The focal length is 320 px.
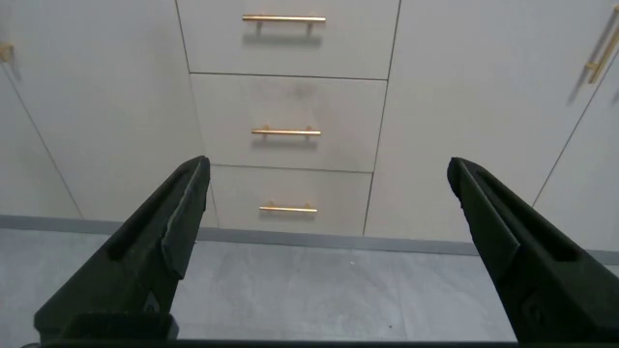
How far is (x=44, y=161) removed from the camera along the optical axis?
31.58 inches

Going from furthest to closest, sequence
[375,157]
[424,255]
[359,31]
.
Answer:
[424,255]
[375,157]
[359,31]

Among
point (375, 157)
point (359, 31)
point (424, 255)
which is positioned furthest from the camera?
point (424, 255)

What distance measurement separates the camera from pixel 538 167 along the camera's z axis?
724mm

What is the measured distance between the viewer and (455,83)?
24.18 inches

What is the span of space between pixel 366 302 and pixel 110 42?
821mm

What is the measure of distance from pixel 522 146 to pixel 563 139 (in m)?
0.083

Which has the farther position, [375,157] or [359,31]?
[375,157]

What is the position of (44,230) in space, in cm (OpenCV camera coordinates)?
(-88.7, 18.1, 104.7)

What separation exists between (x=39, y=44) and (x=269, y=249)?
0.721m

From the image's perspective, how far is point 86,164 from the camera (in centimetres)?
79.8

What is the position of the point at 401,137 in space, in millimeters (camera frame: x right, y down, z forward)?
(204, -84, 689)

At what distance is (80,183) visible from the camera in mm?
836

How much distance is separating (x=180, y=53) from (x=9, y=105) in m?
0.449

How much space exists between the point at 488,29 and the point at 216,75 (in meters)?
0.515

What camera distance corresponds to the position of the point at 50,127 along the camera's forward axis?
2.415 feet

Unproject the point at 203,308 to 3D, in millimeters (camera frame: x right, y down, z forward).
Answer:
(-273, 345, 817)

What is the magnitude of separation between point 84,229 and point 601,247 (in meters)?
1.556

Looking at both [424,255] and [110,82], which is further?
[424,255]

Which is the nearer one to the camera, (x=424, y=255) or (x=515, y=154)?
(x=515, y=154)

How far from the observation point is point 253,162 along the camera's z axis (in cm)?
74.9

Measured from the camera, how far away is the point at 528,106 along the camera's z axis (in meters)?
0.639

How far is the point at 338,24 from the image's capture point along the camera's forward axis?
56.1 centimetres
